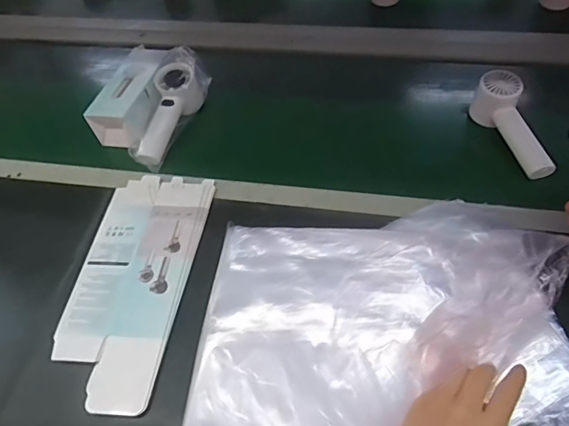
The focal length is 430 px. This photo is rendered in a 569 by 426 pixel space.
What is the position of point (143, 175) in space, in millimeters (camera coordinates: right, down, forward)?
(-184, -49, 581)

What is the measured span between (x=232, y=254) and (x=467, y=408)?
0.908 feet

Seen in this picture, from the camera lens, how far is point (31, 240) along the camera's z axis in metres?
0.623

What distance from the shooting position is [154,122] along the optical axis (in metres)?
0.615

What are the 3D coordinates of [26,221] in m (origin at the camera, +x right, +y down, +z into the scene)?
(-0.356, 0.012, 0.626)

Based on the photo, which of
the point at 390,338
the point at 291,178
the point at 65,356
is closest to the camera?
the point at 390,338

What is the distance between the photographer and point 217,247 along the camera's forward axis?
0.504 m

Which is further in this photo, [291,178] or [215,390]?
[291,178]

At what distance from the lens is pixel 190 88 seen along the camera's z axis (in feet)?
2.053

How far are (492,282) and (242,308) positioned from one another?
251mm

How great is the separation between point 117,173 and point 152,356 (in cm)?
26.1

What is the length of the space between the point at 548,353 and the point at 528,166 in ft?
0.752

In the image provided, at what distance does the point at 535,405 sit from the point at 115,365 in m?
0.396

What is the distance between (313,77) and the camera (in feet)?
2.330

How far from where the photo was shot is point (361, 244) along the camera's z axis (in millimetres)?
465

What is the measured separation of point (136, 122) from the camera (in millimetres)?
604

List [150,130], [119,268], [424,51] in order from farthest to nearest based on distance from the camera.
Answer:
[424,51]
[150,130]
[119,268]

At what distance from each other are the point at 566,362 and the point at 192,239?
0.405 metres

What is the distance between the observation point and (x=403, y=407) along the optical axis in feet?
1.197

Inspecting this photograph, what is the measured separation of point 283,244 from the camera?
1.603ft

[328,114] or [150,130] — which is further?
[328,114]

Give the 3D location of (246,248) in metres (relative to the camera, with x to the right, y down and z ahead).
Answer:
(-0.042, 0.040, 0.491)
